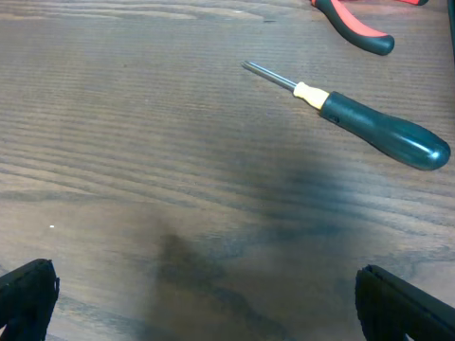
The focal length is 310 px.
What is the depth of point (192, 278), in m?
0.17
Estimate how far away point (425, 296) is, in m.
0.07
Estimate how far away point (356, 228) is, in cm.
17.4
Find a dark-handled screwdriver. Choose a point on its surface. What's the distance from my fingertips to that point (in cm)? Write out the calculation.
Where the fingertips would meet: pixel (205, 280), depth: about 9.5 cm
Dark-handled screwdriver: pixel (398, 136), depth: about 18.0 cm
Forward = object depth - fingertip depth = 18.0 - 9.5 = 8.5 cm
Right of the fingertips: about 11.3 cm
Down from the fingertips: about -5.4 cm
Total distance = sqrt(forward^2 + right^2 + down^2) = sqrt(8.5^2 + 11.3^2 + (-5.4)^2) = 15.1 cm
